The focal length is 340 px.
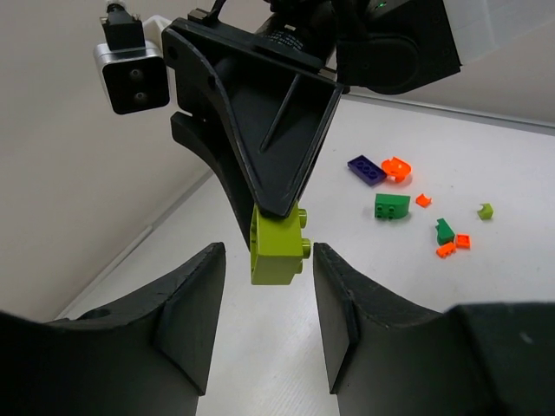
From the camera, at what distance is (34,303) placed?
48.3cm

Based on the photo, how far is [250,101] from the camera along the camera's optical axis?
178mm

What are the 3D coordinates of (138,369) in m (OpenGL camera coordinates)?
(-0.026, -0.029, -0.061)

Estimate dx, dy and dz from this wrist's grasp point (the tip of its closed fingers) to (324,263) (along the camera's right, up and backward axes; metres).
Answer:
(0.021, -0.001, 0.036)

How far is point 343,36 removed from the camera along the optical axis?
0.219m

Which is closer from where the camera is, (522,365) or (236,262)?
(522,365)

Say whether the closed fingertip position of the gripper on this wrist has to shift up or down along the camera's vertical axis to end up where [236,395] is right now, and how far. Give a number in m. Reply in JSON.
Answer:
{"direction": "down", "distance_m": 0.185}

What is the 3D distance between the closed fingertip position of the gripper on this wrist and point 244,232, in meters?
0.035

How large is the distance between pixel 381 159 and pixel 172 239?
0.376 m

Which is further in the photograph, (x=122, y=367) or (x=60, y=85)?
(x=60, y=85)

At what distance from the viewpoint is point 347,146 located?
0.629 m

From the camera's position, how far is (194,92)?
21.7cm

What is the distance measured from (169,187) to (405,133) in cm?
44.3

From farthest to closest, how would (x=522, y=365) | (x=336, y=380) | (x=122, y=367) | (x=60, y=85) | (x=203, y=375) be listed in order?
(x=60, y=85) → (x=203, y=375) → (x=336, y=380) → (x=122, y=367) → (x=522, y=365)

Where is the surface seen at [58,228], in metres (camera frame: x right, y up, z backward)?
(-0.309, -0.022, -0.469)

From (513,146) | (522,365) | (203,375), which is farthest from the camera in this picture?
(513,146)

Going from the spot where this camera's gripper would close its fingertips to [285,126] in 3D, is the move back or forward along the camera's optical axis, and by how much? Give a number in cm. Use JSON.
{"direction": "forward", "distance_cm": 2.3}

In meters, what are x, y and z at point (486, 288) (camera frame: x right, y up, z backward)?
(0.245, -0.090, -0.399)

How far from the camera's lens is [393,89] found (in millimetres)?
236

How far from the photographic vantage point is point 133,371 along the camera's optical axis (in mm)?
60

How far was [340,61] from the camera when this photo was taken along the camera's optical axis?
0.746 ft

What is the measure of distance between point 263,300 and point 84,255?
0.295 m

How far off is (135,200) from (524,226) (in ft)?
1.896

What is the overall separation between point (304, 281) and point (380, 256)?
107mm

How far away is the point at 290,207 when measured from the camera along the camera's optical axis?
0.150 m

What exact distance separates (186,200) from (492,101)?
608 mm

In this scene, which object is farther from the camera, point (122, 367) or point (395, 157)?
point (395, 157)
